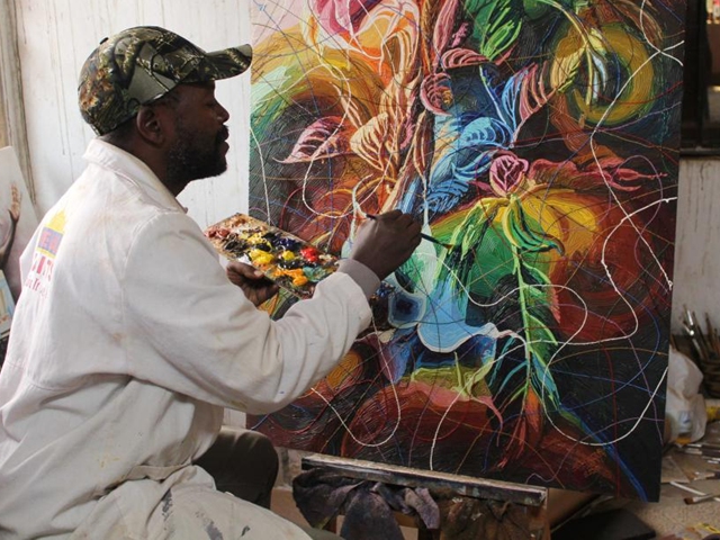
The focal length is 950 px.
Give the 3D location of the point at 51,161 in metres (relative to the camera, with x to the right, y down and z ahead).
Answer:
(-0.93, -0.33, 2.87)

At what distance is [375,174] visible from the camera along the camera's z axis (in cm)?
213

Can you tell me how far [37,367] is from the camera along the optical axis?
1.52 metres

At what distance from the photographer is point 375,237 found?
1813 millimetres

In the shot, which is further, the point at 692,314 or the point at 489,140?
the point at 692,314

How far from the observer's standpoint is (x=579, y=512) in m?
2.50

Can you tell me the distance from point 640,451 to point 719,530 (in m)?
0.71

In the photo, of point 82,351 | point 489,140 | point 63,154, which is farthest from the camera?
point 63,154

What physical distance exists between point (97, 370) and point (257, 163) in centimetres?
89

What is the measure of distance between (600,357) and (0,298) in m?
1.56

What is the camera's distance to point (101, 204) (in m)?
1.54

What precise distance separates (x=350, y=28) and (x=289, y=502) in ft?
4.49

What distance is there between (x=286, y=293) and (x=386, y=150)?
0.42 meters

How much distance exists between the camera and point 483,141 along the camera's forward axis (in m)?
2.01

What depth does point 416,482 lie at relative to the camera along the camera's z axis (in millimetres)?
2107

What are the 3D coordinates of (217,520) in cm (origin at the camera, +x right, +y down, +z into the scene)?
(-24, 41, 157)

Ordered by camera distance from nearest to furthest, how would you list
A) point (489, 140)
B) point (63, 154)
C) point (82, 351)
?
1. point (82, 351)
2. point (489, 140)
3. point (63, 154)

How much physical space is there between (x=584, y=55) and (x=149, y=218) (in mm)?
966

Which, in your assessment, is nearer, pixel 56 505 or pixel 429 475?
pixel 56 505

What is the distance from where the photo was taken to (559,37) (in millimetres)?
1930

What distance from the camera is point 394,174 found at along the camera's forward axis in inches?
83.2

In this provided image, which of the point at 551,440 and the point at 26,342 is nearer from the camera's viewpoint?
the point at 26,342

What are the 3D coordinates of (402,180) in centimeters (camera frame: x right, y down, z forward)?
(9, -20, 211)
